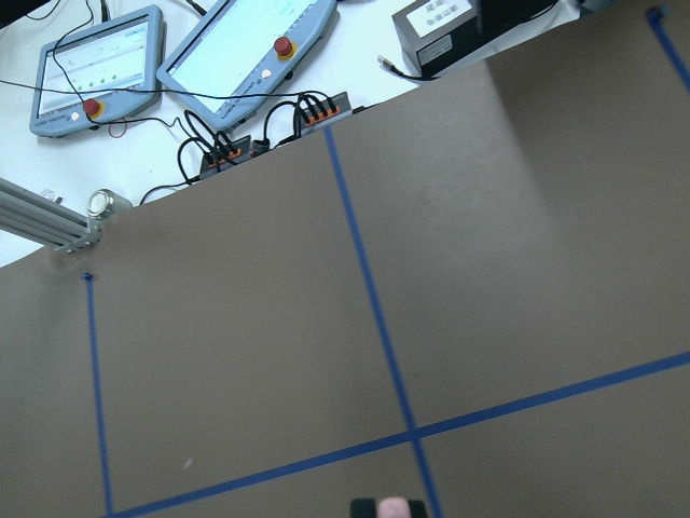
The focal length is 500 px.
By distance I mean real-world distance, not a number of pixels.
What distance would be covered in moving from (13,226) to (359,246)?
440 millimetres

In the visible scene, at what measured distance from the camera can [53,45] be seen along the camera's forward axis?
1.014 meters

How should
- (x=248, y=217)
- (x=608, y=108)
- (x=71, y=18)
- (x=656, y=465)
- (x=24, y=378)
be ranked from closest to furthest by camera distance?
(x=656, y=465) < (x=608, y=108) < (x=248, y=217) < (x=24, y=378) < (x=71, y=18)

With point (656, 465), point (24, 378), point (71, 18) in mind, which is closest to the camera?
point (656, 465)

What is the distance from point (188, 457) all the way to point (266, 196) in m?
0.338

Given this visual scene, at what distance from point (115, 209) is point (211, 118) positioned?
21.9 centimetres

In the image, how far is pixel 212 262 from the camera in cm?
66.4

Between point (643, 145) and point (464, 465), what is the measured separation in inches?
14.96

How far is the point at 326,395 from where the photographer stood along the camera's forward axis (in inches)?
22.17

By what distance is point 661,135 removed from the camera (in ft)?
1.704

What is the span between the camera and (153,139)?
0.896 metres

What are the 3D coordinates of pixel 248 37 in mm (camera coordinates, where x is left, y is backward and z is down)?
(169, -861, -380)

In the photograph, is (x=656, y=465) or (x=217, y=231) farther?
(x=217, y=231)

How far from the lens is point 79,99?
94.5 centimetres

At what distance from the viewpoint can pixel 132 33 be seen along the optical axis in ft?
3.104

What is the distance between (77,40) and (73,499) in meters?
0.845

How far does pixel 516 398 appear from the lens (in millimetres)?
497

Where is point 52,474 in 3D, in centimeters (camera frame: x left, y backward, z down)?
(39.0, -65.8, 28.7)

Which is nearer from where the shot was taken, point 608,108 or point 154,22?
point 608,108

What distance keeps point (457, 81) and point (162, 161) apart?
530 millimetres

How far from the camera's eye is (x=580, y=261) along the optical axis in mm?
512

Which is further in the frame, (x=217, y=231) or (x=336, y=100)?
(x=336, y=100)

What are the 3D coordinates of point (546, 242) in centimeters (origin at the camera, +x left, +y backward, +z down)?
(-21.2, -52.9, -1.6)
